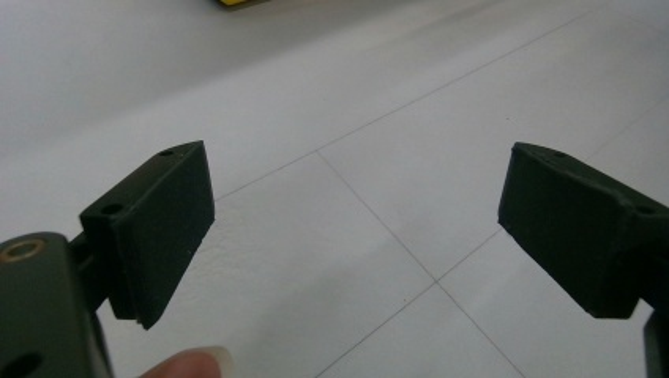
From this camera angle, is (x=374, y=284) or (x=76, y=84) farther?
(x=76, y=84)

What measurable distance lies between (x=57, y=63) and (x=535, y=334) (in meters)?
0.319

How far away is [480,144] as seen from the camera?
198 mm

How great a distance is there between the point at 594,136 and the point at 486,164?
7.6cm

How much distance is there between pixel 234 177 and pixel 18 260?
0.119 m

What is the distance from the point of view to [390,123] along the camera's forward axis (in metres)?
0.206

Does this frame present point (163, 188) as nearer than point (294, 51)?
Yes

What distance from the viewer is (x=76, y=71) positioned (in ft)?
0.744

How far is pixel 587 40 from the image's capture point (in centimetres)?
26.8

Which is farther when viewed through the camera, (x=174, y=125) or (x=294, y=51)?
(x=294, y=51)

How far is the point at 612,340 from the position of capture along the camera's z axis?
135mm

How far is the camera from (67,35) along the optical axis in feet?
0.824

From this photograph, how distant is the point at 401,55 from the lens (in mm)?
248

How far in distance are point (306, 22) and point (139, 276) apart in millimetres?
254

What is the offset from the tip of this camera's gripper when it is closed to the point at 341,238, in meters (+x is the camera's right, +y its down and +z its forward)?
(-0.002, 0.027, 0.051)

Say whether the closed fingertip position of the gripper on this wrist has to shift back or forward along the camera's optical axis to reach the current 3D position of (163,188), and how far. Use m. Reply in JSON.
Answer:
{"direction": "back", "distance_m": 0.032}

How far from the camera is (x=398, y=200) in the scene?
0.566ft

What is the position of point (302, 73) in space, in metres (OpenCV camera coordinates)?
(-0.022, -0.079, 0.234)

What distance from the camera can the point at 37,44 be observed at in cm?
24.3

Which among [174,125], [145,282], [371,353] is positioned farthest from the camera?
[174,125]

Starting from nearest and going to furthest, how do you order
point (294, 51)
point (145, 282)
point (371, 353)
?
1. point (145, 282)
2. point (371, 353)
3. point (294, 51)

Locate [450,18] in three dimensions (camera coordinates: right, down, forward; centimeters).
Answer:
(9.6, -14.2, 28.2)

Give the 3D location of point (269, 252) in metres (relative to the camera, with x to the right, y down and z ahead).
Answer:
(-0.029, 0.028, 0.154)

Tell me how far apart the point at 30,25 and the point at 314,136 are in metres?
0.243

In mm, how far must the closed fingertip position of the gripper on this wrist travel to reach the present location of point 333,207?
63

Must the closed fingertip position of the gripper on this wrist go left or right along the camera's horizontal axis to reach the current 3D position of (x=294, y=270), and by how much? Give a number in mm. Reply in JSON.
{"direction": "left", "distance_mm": 22}
